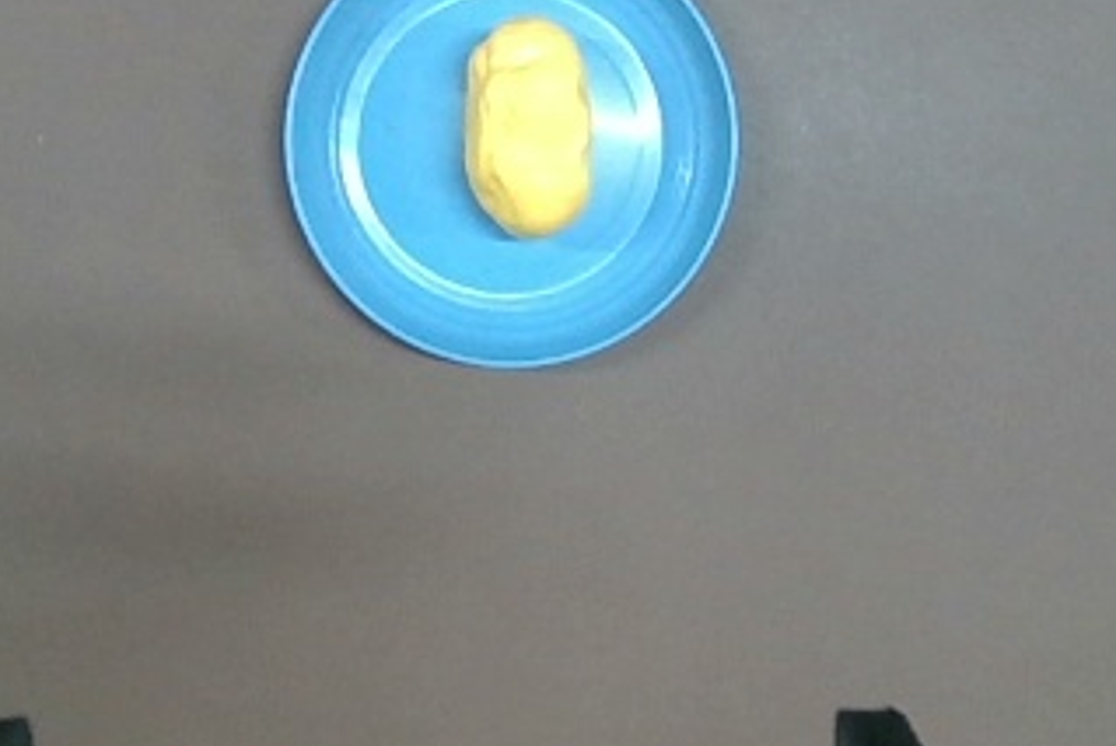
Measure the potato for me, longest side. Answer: about 9.1 centimeters
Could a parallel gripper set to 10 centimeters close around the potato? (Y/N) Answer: Y
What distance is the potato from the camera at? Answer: about 56.2 centimeters
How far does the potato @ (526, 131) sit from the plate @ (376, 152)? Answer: about 7.9 centimeters
